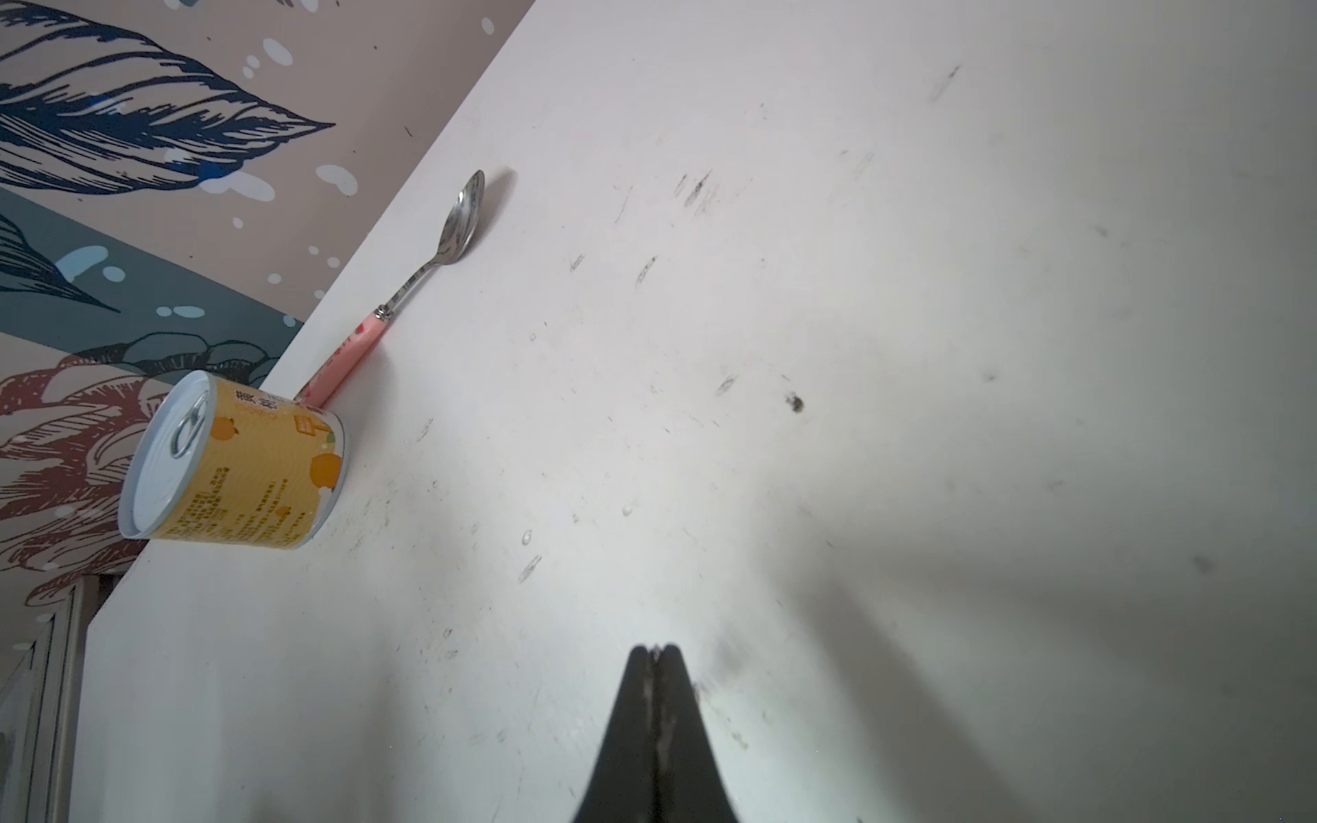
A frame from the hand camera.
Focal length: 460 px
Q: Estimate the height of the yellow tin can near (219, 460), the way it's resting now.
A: Approximately 6.2 cm.
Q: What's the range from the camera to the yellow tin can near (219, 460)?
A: Approximately 20.5 cm.
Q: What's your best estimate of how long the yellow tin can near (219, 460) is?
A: Approximately 9.8 cm.
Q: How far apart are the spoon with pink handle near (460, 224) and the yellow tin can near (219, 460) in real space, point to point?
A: Approximately 15.5 cm.
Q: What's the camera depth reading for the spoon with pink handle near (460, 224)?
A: Approximately 26.0 cm.
